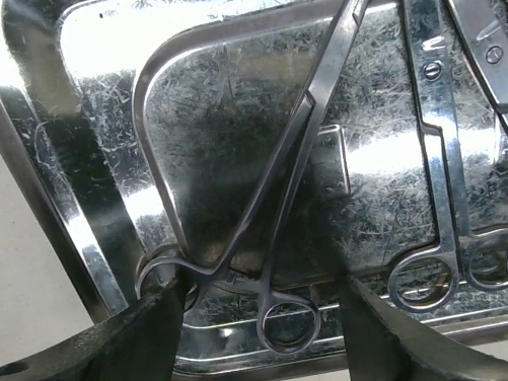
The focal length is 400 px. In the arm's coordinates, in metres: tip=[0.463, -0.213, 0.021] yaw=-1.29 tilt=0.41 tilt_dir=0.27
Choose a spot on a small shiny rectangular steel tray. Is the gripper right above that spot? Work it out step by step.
Small shiny rectangular steel tray: at (82, 65)
Going straight down, the gripper lands at: (262, 281)
Offset right in the picture: about -0.051 m
Offset up in the picture: about 0.076 m
Picture right, in the arm's axes = (cos(yaw), sin(yaw)) = (cos(-1.29), sin(-1.29)) = (0.277, -0.961)
Picture up, in the arm's axes = (-sin(yaw), cos(yaw)) = (0.961, 0.277)
Move = offset right * picture right + offset up * picture up = -0.051 * (0.277, -0.961) + 0.076 * (0.961, 0.277) = (0.059, 0.070) m
Target = tip + move = (0.463, -0.213) + (0.059, 0.070) = (0.522, -0.143) m
Distance to move = sqrt(0.059^2 + 0.070^2) = 0.092 m
Lined up (within 0.02 m)? 0.092 >= 0.02, so no
